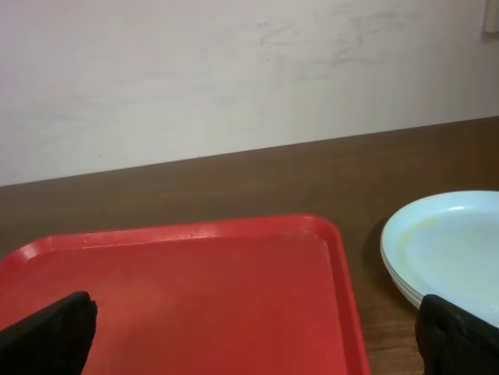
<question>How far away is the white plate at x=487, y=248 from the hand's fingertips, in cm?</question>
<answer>31.6</answer>
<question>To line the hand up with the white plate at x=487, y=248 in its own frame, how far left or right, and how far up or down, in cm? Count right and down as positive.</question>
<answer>(22.1, 11.5)</answer>
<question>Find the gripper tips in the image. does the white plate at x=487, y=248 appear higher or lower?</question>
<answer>higher</answer>
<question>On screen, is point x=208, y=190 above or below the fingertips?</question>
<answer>above</answer>
